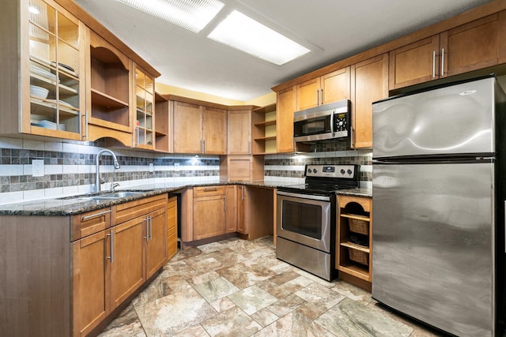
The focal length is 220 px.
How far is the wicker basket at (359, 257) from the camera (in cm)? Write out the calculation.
Endpoints: (348, 253), (369, 259)
True size: about 22.2 cm
Size in pixels = sqrt((369 - 348)^2 + (259 - 253)^2) = 22 px
Distance = focal length * true size / size in pixels = 220 * 22.2 / 22 = 222.0 cm
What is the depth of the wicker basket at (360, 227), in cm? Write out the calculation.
Endpoints: (348, 225), (369, 228)
True size: about 21.1 cm
Size in pixels = sqrt((369 - 348)^2 + (228 - 225)^2) = 21 px
Distance = focal length * true size / size in pixels = 220 * 21.1 / 21 = 221.0 cm
